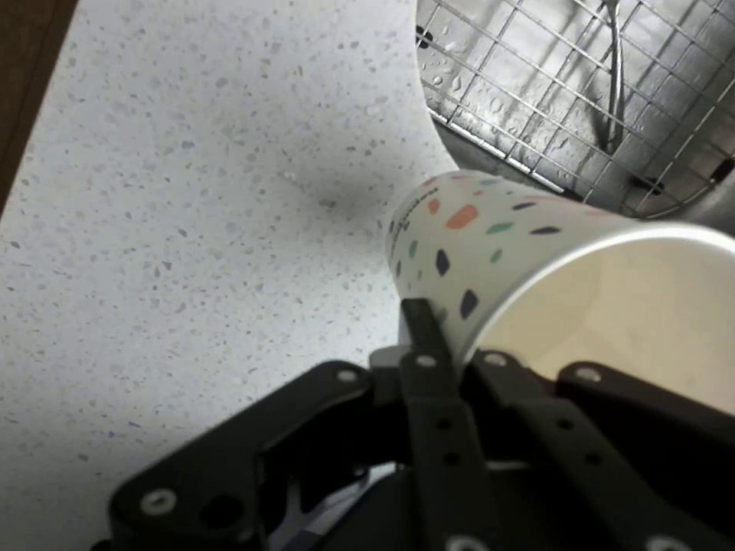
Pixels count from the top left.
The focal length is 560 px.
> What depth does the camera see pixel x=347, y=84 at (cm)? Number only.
22.8
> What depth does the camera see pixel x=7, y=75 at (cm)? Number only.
102.2
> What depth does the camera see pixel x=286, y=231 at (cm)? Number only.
24.9
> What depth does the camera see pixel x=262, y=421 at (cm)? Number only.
10.4
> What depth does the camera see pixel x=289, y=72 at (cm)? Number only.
22.2
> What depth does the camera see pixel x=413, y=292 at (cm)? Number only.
18.0
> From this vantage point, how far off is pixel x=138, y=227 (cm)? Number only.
23.6
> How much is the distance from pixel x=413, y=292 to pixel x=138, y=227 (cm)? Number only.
12.9
